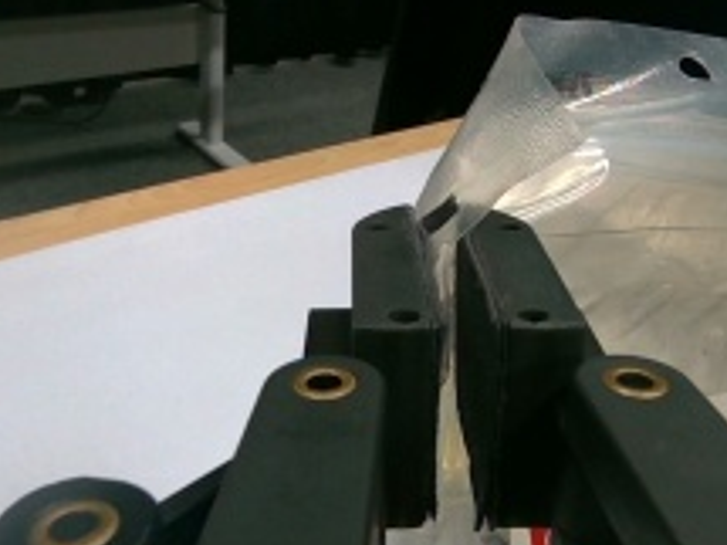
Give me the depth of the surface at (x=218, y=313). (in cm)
43.7cm
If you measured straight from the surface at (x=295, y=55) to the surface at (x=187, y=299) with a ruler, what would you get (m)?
2.430m
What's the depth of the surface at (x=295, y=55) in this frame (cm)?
273.2cm
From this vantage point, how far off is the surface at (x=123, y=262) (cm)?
46.6cm
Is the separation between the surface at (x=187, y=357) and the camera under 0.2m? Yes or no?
no
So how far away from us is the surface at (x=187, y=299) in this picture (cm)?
44.4cm
